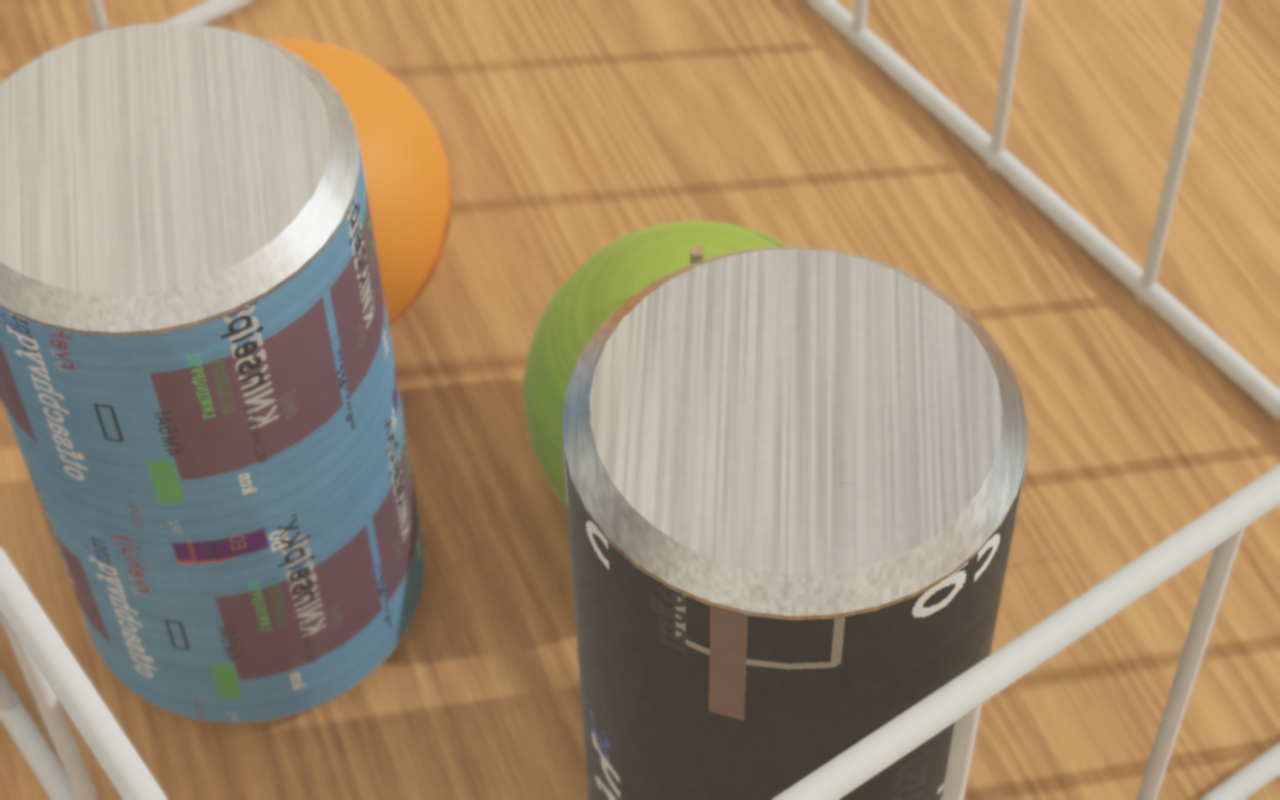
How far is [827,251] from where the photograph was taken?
1.133 ft

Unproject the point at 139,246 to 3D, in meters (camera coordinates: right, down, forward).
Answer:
(-0.075, -0.023, 0.348)

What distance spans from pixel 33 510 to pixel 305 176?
0.474 ft

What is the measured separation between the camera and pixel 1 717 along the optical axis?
17.11 inches

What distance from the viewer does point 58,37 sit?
0.554 metres

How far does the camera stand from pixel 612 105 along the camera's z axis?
0.537 m

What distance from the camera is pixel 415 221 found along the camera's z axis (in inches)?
18.15

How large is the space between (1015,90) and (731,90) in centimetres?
6.6

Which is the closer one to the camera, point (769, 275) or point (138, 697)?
point (769, 275)

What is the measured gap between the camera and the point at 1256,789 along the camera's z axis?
0.421 meters

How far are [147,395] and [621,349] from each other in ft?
0.248

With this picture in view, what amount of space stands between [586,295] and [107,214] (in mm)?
104

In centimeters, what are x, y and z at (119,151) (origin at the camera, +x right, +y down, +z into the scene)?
(-8.1, -3.8, 36.0)

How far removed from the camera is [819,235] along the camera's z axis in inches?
20.11

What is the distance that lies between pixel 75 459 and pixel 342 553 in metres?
0.054

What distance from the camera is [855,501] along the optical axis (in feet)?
1.040

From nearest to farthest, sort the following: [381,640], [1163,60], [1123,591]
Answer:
[1123,591] < [381,640] < [1163,60]

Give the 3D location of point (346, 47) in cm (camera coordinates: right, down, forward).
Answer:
(-6.9, -8.3, 55.0)

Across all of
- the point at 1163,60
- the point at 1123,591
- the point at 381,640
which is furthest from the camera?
the point at 1163,60

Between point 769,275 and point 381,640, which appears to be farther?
point 381,640

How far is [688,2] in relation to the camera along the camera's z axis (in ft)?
1.830

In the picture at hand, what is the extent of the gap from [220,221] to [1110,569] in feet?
0.645

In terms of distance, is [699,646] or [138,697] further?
[138,697]
